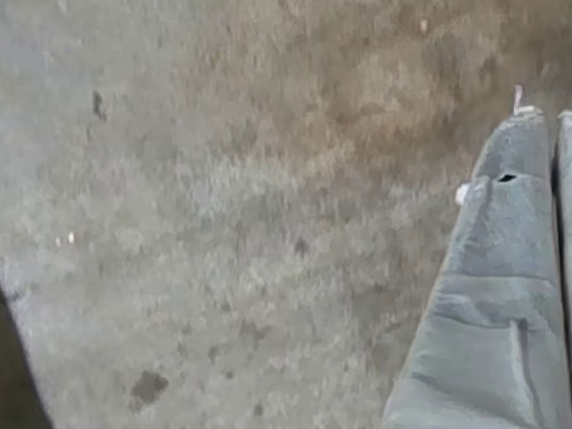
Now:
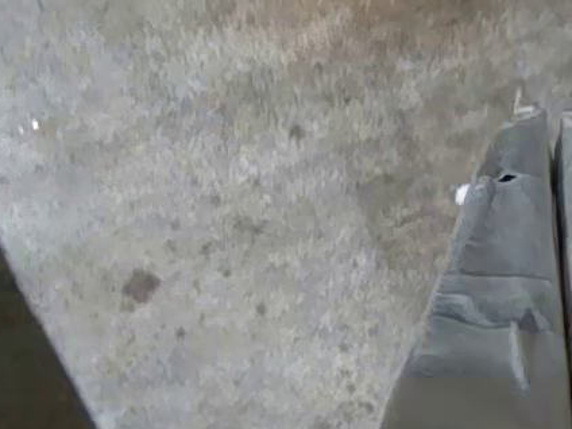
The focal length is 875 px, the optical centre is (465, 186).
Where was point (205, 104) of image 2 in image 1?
[223, 222]
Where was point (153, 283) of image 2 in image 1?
[160, 384]
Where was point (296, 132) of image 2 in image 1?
[300, 247]
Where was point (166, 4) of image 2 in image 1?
[197, 136]
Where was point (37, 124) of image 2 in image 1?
[72, 237]
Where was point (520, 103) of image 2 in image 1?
hidden
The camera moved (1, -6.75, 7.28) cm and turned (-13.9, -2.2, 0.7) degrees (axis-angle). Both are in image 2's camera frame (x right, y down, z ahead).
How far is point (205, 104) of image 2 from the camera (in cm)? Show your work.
Match in image 1: (223, 222)
Lens distortion: small
Without the rotation = (223, 222) rotated by (13.9, 2.2, -0.7) degrees = (254, 11)
Disparity in y = 11 - 104 = -93 px
Pixels from centre = 11 - 186 = -175 px
Depth = (focal length * move down - pixels from centre * move ahead) / disparity = (875 * (-6.75) - (-175) * 7.28) / (-93) = (-5906.25 - (-1274)) / (-93) = -4632.25 / (-93) = 49.8 cm
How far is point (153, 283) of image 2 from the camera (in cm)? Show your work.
Match in image 1: (160, 384)
Lens distortion: small
Without the rotation = (160, 384) rotated by (13.9, 2.2, -0.7) degrees = (205, 171)
Disparity in y = 171 - 283 = -112 px
Pixels from centre = 171 - 186 = -15 px
Depth = (focal length * move down - pixels from centre * move ahead) / disparity = (875 * (-6.75) - (-15) * 7.28) / (-112) = (-5906.25 - (-109.2)) / (-112) = -5797.05 / (-112) = 51.8 cm
